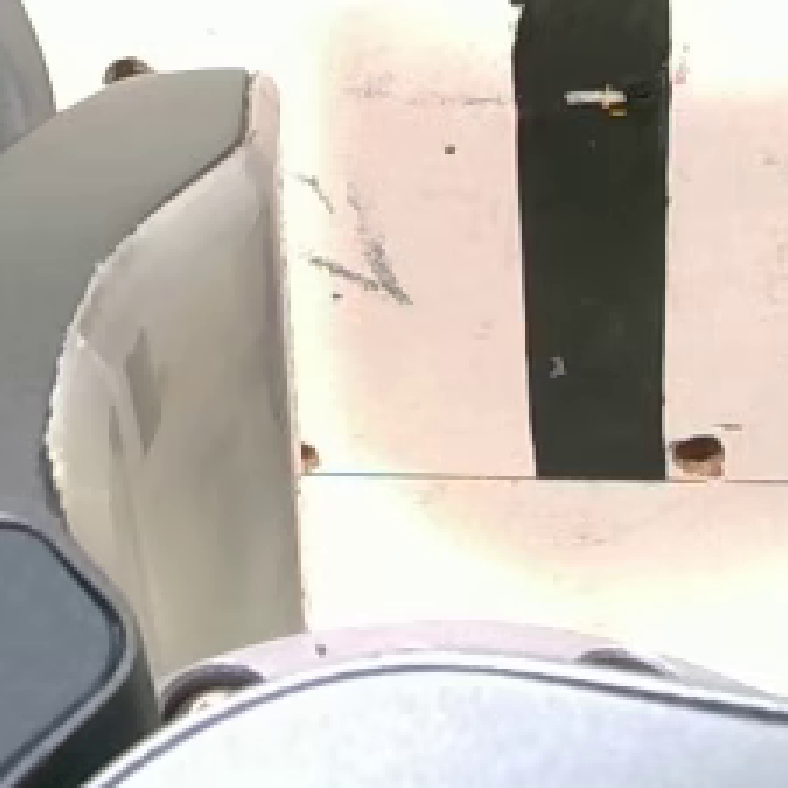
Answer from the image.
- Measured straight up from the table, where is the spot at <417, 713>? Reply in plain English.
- It's 12.7 centimetres up.
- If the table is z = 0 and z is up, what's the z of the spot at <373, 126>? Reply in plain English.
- Its height is 0.0 centimetres.
